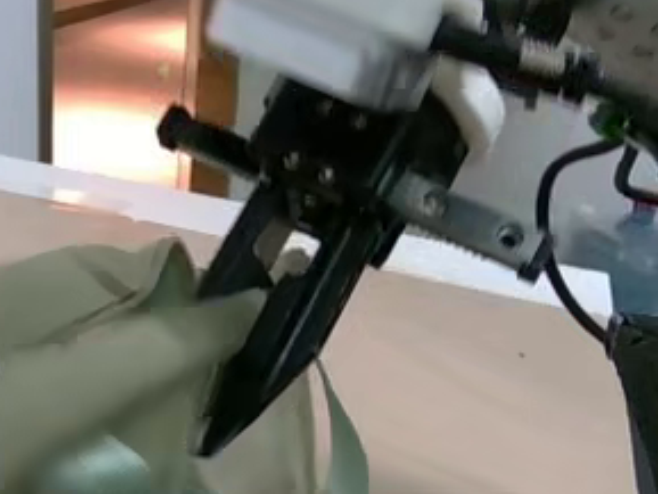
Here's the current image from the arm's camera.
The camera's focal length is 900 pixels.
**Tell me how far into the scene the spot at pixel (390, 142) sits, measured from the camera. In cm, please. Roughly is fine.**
24 cm

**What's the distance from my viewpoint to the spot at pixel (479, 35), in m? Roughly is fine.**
0.20 m

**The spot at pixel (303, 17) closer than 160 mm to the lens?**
no

